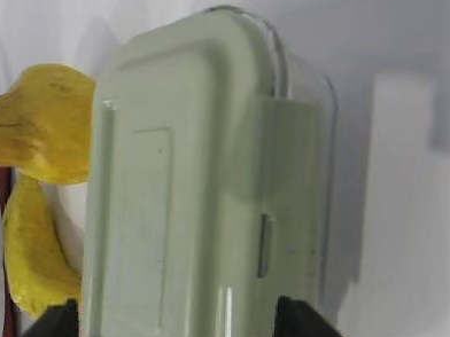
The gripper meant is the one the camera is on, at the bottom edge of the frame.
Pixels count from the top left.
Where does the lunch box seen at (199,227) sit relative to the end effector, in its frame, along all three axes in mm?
Right 9 mm, up 0 mm and forward 53 mm.
